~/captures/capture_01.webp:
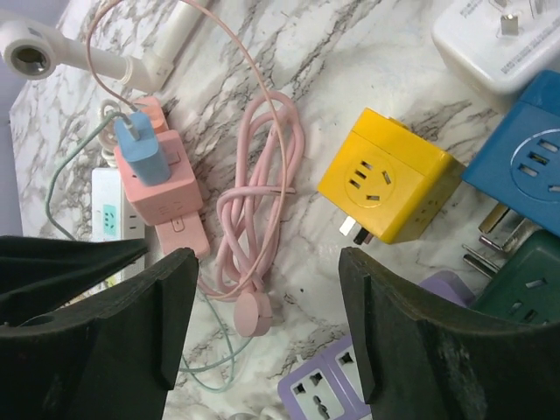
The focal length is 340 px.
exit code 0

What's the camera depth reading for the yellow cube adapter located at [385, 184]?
191 mm
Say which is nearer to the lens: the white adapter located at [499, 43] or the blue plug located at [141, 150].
the white adapter
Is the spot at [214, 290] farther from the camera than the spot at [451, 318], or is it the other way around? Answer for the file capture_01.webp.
the spot at [214, 290]
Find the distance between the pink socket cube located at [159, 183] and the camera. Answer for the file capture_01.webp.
292 mm
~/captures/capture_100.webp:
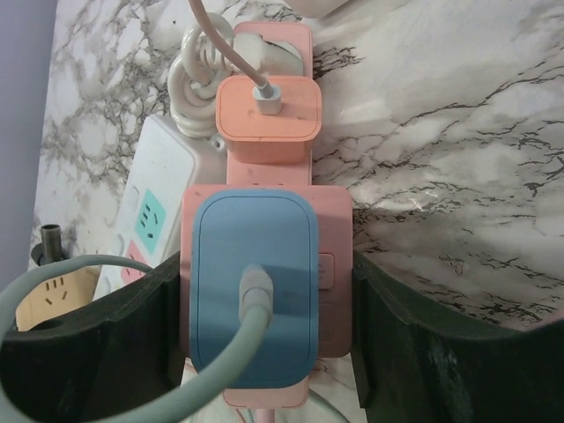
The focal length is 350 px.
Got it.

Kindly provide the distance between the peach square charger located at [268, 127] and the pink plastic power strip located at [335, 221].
47 mm
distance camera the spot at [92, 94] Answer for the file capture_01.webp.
535 mm
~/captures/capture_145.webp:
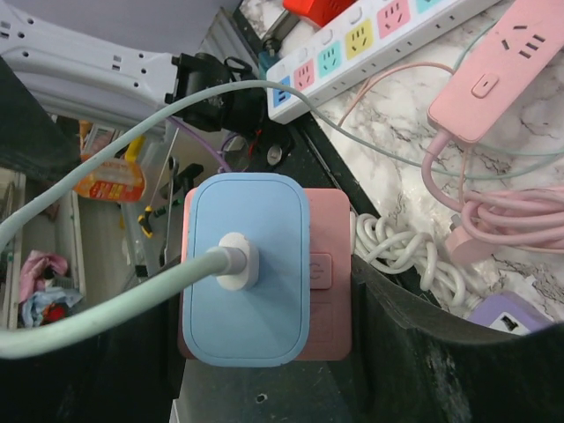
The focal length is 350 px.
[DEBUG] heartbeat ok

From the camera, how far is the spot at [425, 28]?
323 mm
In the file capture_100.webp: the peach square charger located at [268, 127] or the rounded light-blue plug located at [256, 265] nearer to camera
the rounded light-blue plug
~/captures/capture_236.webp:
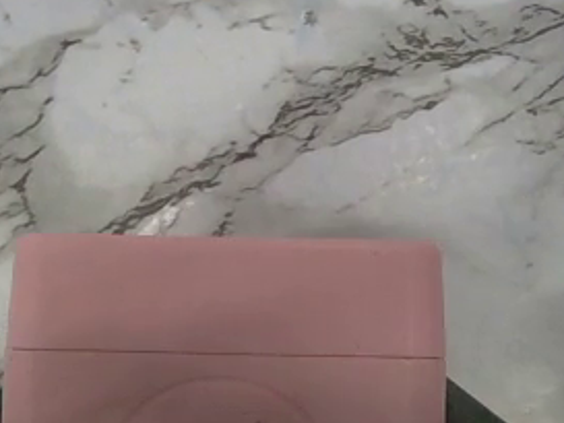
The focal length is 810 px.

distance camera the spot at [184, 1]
216 mm
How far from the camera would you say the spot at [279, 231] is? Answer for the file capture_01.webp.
310 mm
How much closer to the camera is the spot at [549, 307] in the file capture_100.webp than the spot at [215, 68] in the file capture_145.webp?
310 mm
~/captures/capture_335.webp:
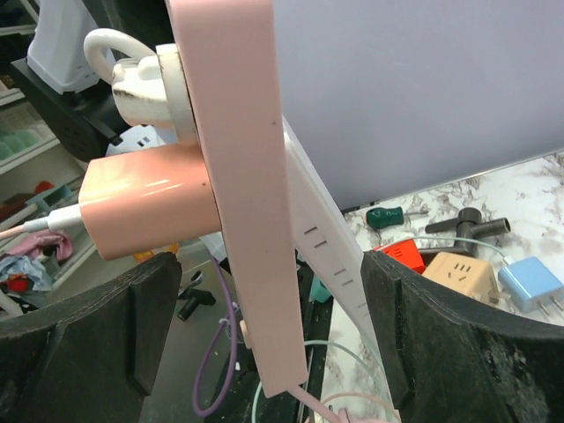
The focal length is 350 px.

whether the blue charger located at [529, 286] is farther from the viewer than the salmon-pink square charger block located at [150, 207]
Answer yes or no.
yes
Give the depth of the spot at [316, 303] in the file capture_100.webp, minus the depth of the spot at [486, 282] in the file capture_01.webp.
-116 mm
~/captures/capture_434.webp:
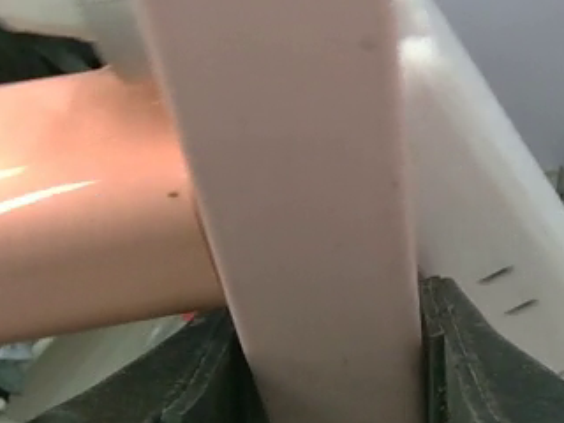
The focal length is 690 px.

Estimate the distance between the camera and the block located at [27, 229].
116 mm
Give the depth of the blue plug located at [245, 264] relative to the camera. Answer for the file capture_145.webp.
87 mm
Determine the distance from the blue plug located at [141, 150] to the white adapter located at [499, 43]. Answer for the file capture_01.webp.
231 mm
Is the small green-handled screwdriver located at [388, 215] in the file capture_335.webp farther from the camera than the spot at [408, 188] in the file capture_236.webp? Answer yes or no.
yes
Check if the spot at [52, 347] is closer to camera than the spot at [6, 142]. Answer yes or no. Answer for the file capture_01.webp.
yes
